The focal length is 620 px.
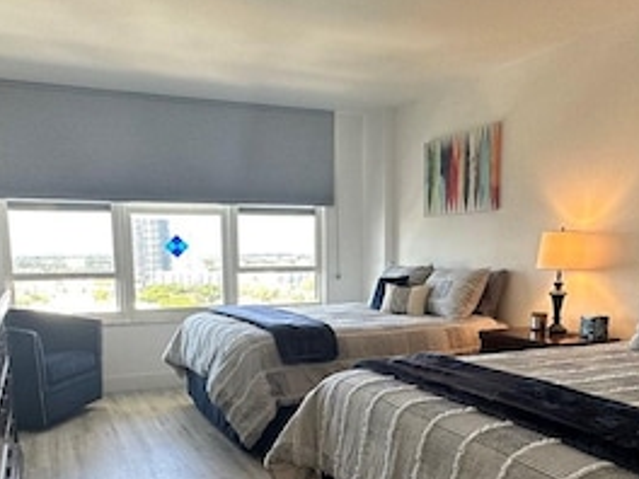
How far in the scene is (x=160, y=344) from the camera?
5296mm

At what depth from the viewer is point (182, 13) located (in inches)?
139

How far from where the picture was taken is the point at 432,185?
17.4 ft

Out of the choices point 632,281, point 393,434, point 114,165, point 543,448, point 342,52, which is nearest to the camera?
point 543,448

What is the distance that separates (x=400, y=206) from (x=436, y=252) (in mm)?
701

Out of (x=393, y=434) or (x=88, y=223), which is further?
(x=88, y=223)

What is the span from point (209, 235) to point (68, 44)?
200 cm

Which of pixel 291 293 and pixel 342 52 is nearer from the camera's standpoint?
pixel 342 52

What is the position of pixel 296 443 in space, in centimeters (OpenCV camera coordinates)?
(-9, 84, 241)

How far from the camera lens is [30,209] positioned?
16.7ft

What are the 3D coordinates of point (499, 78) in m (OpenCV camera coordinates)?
(1.28, -1.07, 4.66)

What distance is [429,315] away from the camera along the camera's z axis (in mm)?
4444

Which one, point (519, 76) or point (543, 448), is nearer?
point (543, 448)

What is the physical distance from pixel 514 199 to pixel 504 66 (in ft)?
3.01

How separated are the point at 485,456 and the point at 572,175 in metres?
2.81

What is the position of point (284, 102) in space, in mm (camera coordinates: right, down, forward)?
(-291, -1084, 5579)

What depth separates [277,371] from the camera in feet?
11.1

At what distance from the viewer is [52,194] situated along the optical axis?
4984mm

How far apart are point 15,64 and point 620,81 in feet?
12.5

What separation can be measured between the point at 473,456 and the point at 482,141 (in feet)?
11.4

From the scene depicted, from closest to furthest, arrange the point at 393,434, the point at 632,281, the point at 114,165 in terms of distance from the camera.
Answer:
the point at 393,434 → the point at 632,281 → the point at 114,165

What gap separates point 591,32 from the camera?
390cm

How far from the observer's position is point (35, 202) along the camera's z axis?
5.06m
